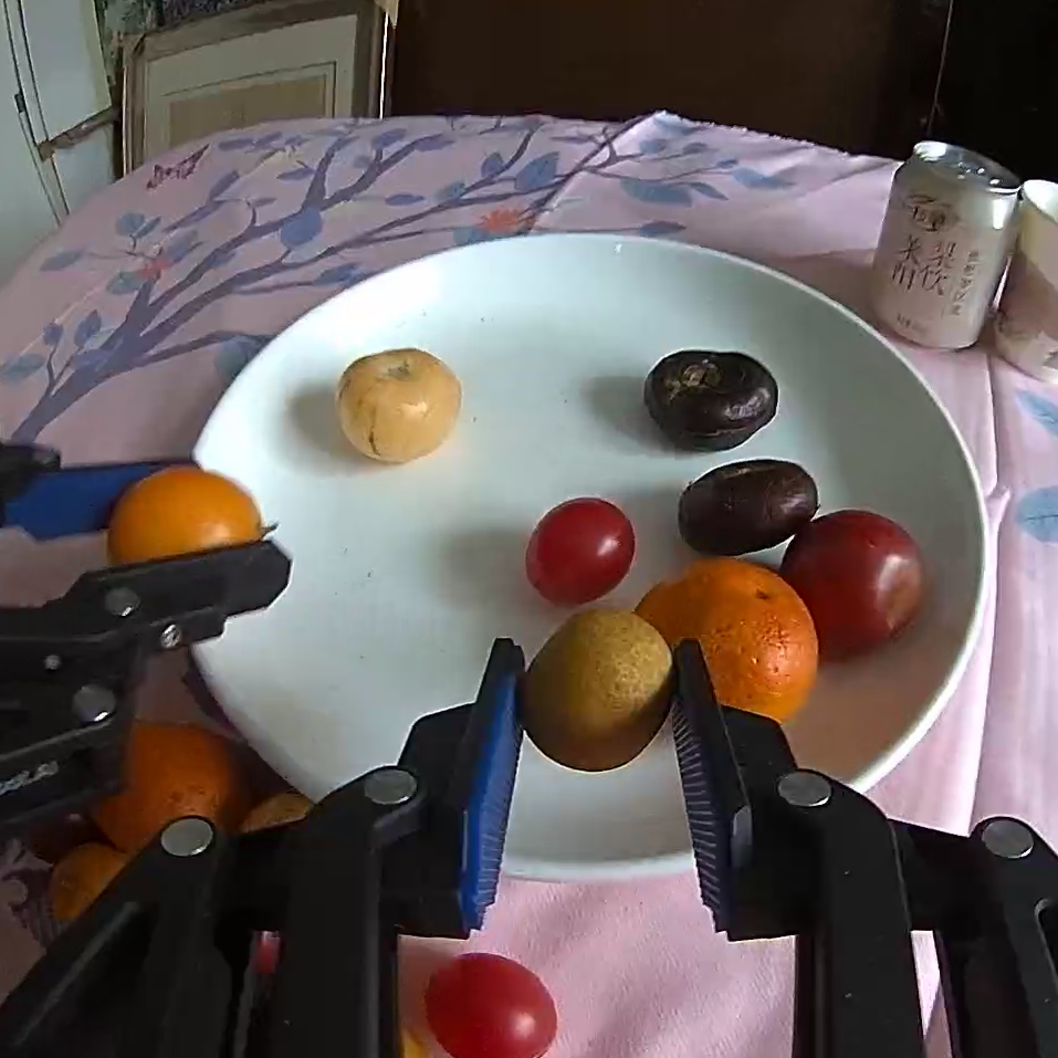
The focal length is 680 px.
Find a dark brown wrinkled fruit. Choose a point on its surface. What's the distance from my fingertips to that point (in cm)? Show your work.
Where the fingertips would meet: at (604, 676), depth ~ 12.9 cm
Dark brown wrinkled fruit: at (751, 505), depth ~ 19.0 cm
Ahead = object depth - fingertip depth = 19.0 - 12.9 = 6.1 cm
Right of the fingertips ~ 4.2 cm
Down from the fingertips ~ -3.2 cm
Total distance = sqrt(ahead**2 + right**2 + down**2) = sqrt(6.1**2 + 4.2**2 + (-3.2)**2) = 8.1 cm
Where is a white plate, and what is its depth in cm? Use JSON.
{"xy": [407, 580], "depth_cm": 20.4}
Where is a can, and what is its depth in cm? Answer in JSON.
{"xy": [954, 201], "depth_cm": 25.0}
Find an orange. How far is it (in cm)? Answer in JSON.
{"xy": [751, 625], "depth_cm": 14.9}
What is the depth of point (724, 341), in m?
0.28
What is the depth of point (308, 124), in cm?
50.9
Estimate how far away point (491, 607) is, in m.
0.20
